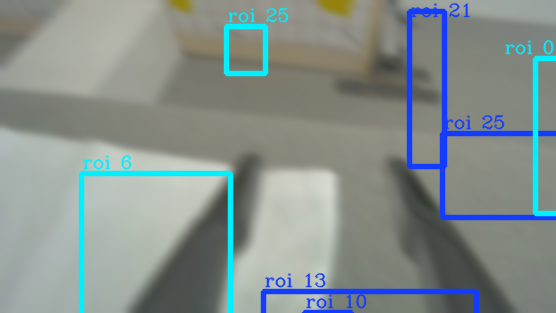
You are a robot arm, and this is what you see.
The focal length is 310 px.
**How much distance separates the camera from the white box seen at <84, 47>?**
Approximately 64.1 cm

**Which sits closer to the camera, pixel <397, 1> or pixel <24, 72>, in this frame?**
Pixel <24, 72>

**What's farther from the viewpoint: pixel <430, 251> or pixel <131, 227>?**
Pixel <131, 227>

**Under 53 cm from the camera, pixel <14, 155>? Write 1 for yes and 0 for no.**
1

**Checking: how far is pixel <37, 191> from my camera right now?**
Approximately 20.1 cm

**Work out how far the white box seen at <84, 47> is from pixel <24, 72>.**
Approximately 11.5 cm

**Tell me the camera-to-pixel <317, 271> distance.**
Approximately 15.9 cm

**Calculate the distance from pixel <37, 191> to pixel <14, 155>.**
Approximately 4.1 cm

